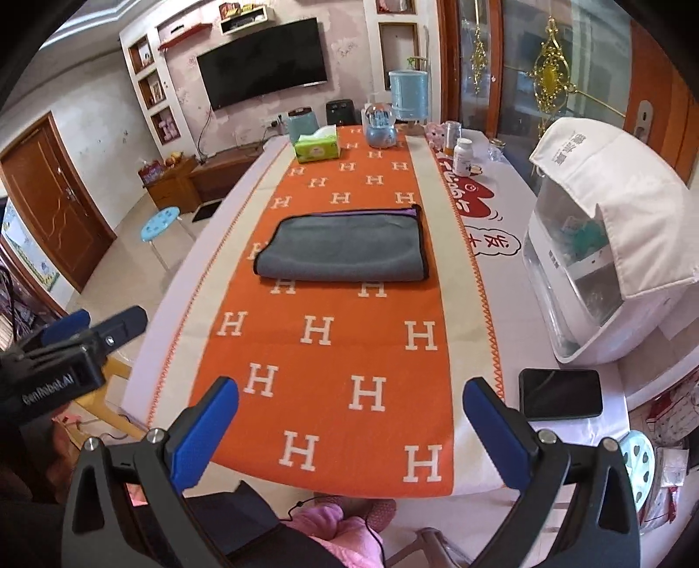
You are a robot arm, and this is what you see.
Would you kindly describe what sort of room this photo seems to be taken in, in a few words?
A living or dining room at home
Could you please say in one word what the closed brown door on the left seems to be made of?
Wood
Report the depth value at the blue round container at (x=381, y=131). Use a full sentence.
The range from the camera to the blue round container at (x=381, y=131) is 717mm.
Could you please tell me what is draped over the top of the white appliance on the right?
A pale cloth cover is draped over the top of the white appliance.
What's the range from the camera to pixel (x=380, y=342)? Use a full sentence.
From the viewpoint of this photo, pixel (x=380, y=342) is 365mm away.
